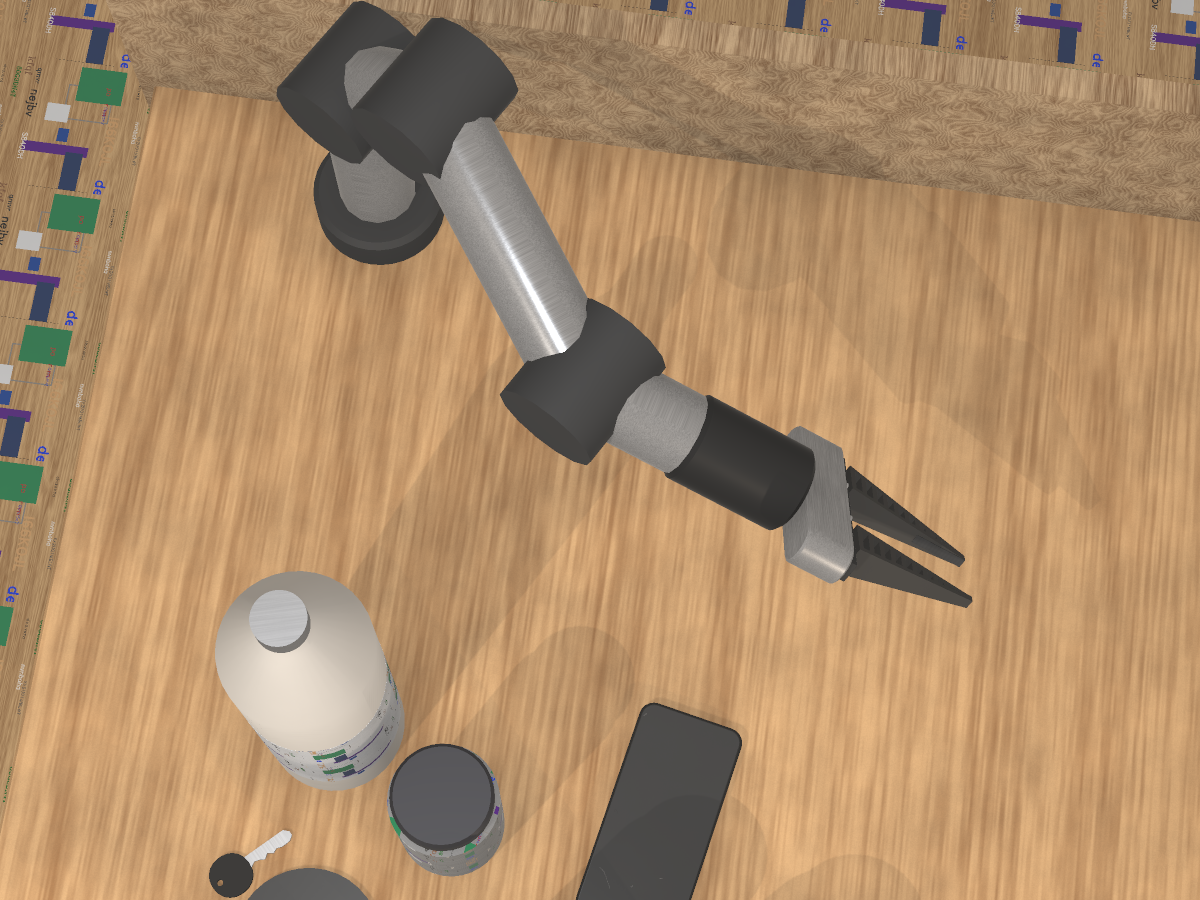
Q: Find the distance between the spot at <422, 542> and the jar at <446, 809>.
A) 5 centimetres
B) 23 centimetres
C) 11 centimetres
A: B) 23 centimetres
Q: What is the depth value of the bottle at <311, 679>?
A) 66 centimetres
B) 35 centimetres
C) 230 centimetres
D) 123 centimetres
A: D) 123 centimetres
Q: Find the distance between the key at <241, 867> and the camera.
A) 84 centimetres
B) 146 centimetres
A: B) 146 centimetres
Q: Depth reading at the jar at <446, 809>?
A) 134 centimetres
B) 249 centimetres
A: A) 134 centimetres
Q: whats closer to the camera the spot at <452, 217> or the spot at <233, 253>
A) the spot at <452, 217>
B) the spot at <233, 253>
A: A) the spot at <452, 217>
